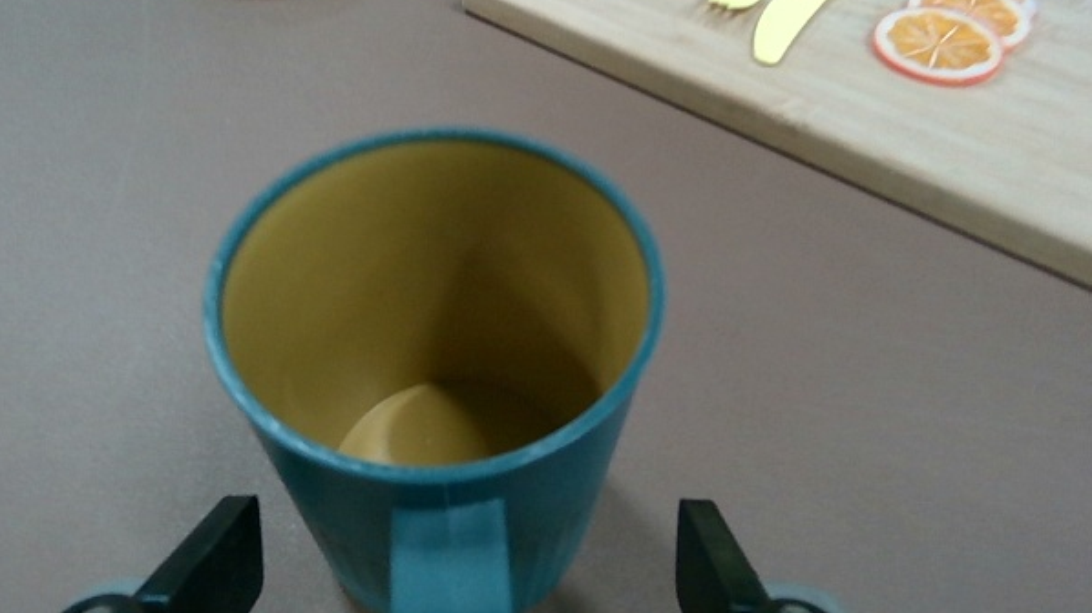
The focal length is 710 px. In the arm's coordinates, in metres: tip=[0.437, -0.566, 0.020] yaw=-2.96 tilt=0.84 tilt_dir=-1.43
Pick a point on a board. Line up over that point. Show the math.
Board: pixel (1001, 157)
Spot straight below the gripper: (471, 581)
Gap right in the picture ~ 0.213 m
Gap up in the picture ~ 0.162 m
Picture right, in the arm's axes = (cos(yaw), sin(yaw)) = (cos(-2.96), sin(-2.96)) = (-0.984, -0.181)
Picture up, in the arm's axes = (-sin(yaw), cos(yaw)) = (0.181, -0.984)
Move = gap right * picture right + gap up * picture up = 0.213 * (-0.984, -0.181) + 0.162 * (0.181, -0.984) = (-0.180, -0.198) m
Goal = tip + move = (0.437, -0.566) + (-0.180, -0.198) = (0.257, -0.764) m
Length of the move = sqrt((-0.180)**2 + (-0.198)**2) = 0.268 m
Lined up already (within 0.02 m)? 0.268 >= 0.02, so no
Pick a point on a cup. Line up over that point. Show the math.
Cup: pixel (442, 283)
Spot straight below the gripper: (471, 581)
Gap right in the picture ~ -0.008 m
Gap up in the picture ~ 0.061 m
Picture right, in the arm's axes = (cos(yaw), sin(yaw)) = (cos(-2.96), sin(-2.96)) = (-0.984, -0.181)
Picture up, in the arm's axes = (-sin(yaw), cos(yaw)) = (0.181, -0.984)
Move = gap right * picture right + gap up * picture up = -0.008 * (-0.984, -0.181) + 0.061 * (0.181, -0.984) = (0.019, -0.059) m
Goal = tip + move = (0.437, -0.566) + (0.019, -0.059) = (0.456, -0.625) m
Length of the move = sqrt(0.019**2 + (-0.059)**2) = 0.062 m
Lined up already (within 0.02 m)? 0.062 >= 0.02, so no
